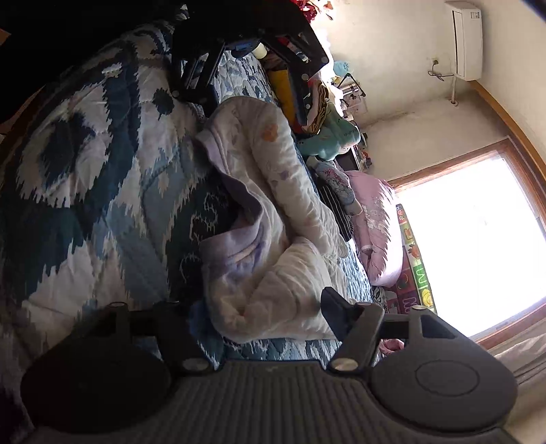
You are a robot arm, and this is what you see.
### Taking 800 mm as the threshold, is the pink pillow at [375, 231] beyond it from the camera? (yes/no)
Yes.

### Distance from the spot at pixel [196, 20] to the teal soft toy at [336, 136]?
Approximately 516 mm.

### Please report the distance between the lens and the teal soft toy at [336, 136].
Approximately 624 mm.

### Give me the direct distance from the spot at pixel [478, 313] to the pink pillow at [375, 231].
Approximately 1149 mm.

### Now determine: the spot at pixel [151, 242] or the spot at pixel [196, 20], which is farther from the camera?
The spot at pixel [196, 20].

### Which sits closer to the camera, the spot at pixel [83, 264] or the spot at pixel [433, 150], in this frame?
The spot at pixel [83, 264].

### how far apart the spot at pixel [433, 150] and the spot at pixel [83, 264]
Approximately 2457 mm.

